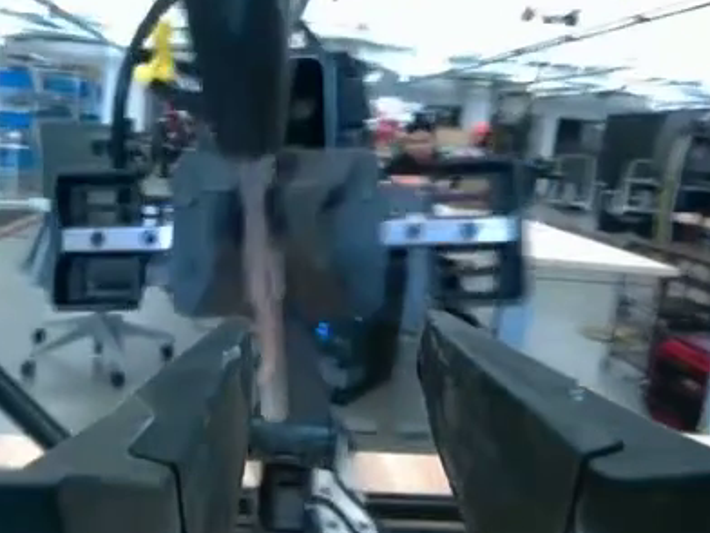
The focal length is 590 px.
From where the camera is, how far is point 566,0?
4.963 m

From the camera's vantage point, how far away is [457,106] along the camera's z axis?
503.6 centimetres

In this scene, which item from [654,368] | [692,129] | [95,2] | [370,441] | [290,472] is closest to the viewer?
[290,472]

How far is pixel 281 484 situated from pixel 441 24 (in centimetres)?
501.3

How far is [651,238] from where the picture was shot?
369.3 cm

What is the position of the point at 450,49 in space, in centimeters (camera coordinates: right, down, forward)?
(78.5, -183.4, 503.8)

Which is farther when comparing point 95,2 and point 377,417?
point 95,2

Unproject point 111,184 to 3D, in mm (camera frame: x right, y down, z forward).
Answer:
(-100, -34, 229)

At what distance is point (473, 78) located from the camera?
4.989m

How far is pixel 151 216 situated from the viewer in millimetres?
232

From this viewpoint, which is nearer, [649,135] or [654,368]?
[654,368]

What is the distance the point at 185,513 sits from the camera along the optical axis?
0.208ft

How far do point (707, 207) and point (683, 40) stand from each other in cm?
172.7

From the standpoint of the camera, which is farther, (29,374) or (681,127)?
(681,127)

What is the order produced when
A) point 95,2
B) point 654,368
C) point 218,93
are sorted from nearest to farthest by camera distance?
point 218,93
point 654,368
point 95,2

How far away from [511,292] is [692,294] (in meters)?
3.302

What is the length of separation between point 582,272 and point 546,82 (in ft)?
11.632

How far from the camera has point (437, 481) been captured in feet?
2.327

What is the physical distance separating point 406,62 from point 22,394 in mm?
4947

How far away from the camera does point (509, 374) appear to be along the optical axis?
3.20 inches

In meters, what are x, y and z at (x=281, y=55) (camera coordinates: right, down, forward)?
(-0.016, -0.045, 0.123)

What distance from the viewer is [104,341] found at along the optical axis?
260.7cm

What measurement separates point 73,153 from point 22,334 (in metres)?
0.975
